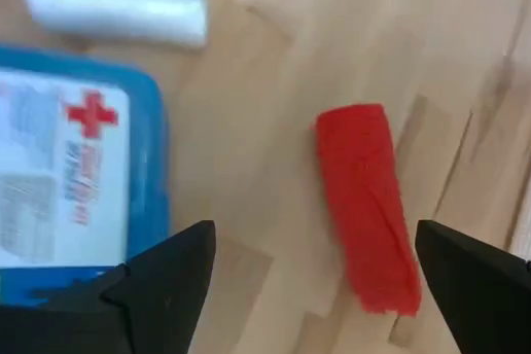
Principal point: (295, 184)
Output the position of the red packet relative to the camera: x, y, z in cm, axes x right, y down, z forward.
(4.0, 3.0, 18.3)
